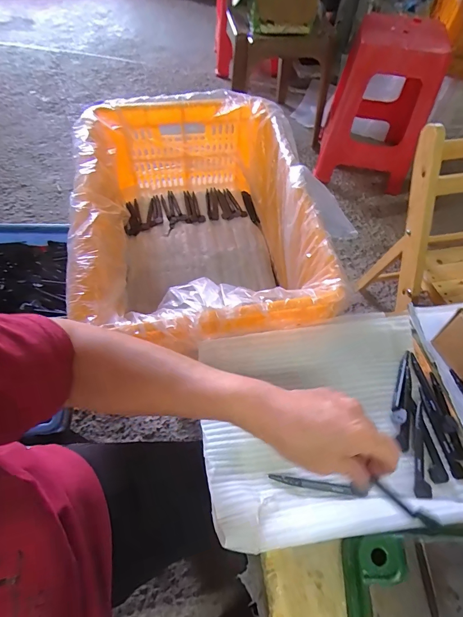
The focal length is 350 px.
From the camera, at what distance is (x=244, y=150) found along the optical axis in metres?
0.71

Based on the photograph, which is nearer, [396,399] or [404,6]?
[396,399]

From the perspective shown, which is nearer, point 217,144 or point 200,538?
point 200,538

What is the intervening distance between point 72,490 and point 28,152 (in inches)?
55.73

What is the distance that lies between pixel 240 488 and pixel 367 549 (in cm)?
12.2

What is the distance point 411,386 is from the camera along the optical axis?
0.41 m

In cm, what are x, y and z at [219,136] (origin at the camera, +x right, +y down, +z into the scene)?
(-2.3, -34.5, 69.5)

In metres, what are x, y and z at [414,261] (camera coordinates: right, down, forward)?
(0.428, -0.111, 0.804)

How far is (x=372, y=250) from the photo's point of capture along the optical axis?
1.21 meters

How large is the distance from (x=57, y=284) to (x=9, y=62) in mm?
1439

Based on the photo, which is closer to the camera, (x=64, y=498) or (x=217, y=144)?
(x=64, y=498)

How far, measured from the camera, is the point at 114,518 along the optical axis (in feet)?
1.22

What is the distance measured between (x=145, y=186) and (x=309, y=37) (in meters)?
0.84

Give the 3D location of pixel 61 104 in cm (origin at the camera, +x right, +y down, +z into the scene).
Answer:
(-73.2, -87.8, 149.5)

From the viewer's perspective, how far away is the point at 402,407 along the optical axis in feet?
1.27

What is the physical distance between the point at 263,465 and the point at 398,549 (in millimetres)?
135

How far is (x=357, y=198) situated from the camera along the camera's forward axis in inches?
53.12

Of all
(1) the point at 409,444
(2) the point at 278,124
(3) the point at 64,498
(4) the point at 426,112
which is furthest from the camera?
(4) the point at 426,112

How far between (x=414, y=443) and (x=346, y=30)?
69.93 inches

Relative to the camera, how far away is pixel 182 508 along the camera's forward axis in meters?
0.39

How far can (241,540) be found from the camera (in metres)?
0.29

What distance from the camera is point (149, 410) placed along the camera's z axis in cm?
29.5

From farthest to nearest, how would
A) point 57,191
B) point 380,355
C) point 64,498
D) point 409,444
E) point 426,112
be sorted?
1. point 57,191
2. point 426,112
3. point 380,355
4. point 409,444
5. point 64,498
